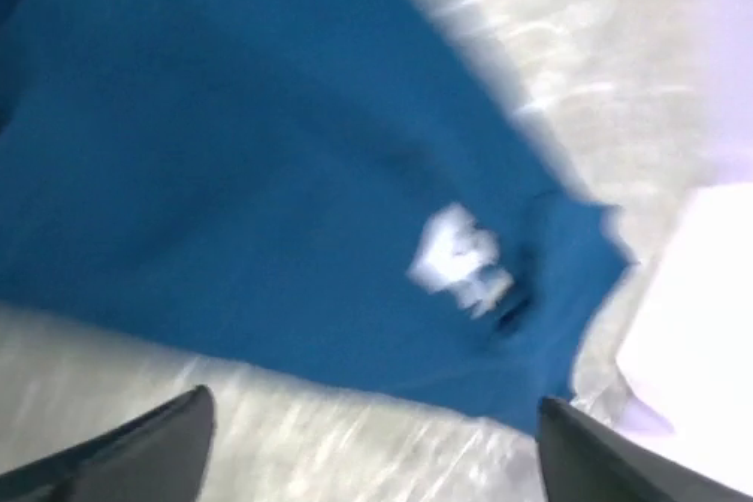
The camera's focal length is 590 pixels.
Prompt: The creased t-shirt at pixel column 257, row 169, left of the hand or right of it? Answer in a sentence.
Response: Relative to my fingers, the creased t-shirt at pixel column 257, row 169 is on my left.

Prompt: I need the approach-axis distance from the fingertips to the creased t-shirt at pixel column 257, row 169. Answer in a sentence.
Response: The axial distance from the jaws to the creased t-shirt at pixel column 257, row 169 is 150 mm.

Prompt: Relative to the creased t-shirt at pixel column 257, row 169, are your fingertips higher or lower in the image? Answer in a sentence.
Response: In the image, the fingertips appear lower than the creased t-shirt at pixel column 257, row 169.

